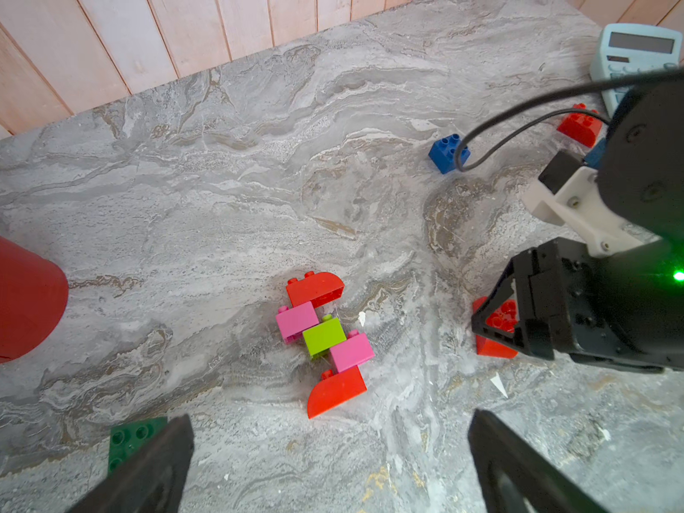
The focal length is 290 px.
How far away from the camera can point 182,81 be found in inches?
14.70

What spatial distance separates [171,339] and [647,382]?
0.43 m

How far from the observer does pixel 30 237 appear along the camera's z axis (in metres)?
0.27

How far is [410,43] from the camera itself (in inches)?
17.65

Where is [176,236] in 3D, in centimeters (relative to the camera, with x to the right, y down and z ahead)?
(-16.8, -1.8, 28.5)

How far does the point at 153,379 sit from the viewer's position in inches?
9.13

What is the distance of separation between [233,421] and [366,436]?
0.11m

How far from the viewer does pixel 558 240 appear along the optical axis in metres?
0.18

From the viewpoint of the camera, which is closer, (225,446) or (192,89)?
(225,446)

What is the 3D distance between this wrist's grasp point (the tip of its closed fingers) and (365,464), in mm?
166

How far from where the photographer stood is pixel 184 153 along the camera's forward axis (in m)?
0.33

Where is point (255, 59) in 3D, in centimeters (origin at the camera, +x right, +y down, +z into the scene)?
(-12.2, -25.8, 40.4)

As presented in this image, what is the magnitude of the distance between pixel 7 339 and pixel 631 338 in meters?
0.42

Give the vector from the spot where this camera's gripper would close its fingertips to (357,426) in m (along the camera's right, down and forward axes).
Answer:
(0.016, 0.079, 0.140)

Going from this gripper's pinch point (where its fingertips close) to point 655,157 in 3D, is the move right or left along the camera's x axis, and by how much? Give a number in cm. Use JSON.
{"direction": "right", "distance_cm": 11.8}

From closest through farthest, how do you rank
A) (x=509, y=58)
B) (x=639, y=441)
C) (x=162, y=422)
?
1. (x=162, y=422)
2. (x=639, y=441)
3. (x=509, y=58)

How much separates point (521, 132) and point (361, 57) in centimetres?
24.0

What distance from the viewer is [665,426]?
258mm

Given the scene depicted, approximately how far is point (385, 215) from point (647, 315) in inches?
8.29

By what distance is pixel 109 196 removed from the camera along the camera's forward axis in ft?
0.97

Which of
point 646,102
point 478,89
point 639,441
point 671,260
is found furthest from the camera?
point 478,89

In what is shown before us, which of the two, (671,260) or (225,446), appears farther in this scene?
(225,446)

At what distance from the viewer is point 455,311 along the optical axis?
0.28 metres

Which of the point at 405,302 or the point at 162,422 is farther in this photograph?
the point at 405,302

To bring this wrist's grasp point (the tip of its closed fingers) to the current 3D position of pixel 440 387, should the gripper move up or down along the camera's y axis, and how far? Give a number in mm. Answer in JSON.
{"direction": "down", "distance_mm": 55}

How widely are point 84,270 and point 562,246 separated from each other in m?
0.39

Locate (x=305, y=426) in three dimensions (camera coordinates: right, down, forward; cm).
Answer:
(-3.0, 13.0, 23.0)
